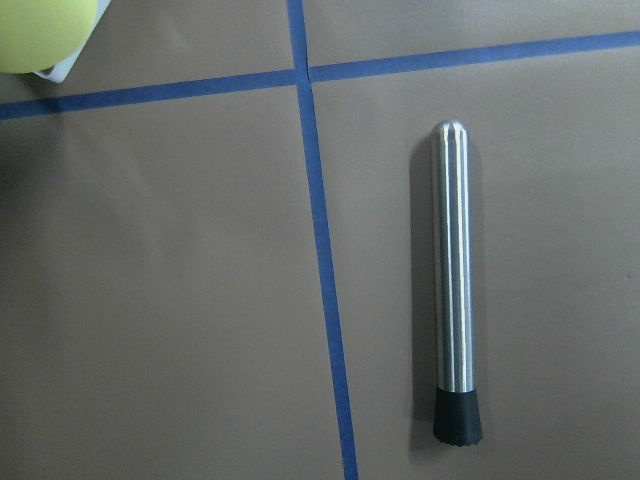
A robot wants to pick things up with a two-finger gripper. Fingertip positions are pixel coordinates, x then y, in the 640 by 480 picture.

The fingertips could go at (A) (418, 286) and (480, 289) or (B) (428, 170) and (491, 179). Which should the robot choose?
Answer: A

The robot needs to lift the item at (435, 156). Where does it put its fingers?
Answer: [[416, 282], [480, 280]]

